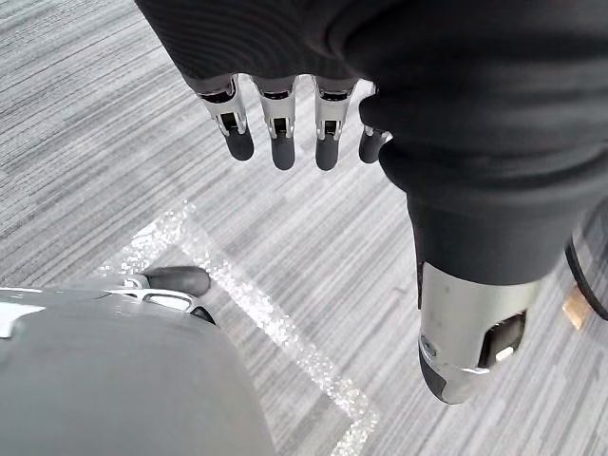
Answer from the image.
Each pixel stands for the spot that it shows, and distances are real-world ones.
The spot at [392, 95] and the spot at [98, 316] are 25.5 cm apart.
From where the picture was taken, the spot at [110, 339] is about 19.1 cm away.
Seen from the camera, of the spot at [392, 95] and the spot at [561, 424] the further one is the spot at [561, 424].
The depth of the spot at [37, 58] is 49.9 cm.
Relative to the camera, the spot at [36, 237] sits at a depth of 47.1 cm.
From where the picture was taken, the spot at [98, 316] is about 21.8 cm away.
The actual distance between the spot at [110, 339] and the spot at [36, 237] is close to 43.0 cm.
